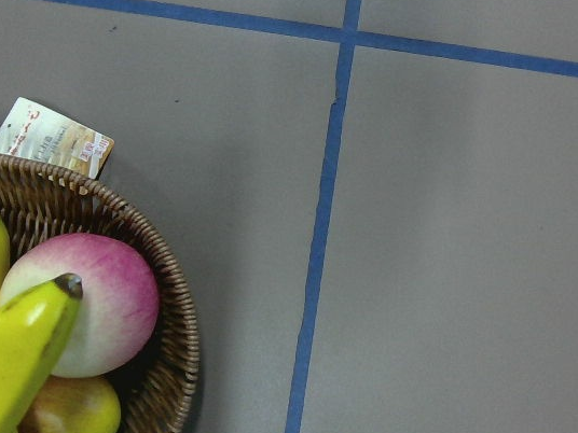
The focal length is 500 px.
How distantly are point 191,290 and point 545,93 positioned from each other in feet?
0.904

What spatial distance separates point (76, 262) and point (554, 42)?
1.090 feet

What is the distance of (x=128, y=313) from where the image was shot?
10.59 inches

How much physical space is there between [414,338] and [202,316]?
0.145 metres

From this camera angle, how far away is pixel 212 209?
33.9 cm

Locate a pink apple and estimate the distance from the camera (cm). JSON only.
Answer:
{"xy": [93, 298], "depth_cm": 25.8}

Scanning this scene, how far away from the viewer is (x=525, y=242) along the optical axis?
0.336m

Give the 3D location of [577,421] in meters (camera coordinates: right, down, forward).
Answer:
(0.199, 0.142, 0.340)

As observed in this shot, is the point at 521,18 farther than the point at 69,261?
Yes

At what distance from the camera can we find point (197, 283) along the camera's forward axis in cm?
34.1

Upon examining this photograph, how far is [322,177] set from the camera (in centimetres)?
33.8

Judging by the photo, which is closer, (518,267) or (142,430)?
(142,430)

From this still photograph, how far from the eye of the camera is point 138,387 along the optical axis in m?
0.326

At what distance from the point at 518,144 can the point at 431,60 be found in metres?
0.082

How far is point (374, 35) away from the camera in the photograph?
1.096 ft

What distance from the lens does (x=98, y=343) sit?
0.261m

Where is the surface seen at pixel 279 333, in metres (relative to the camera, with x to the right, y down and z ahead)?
(-0.006, 0.080, 0.341)

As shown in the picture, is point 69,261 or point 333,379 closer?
point 69,261
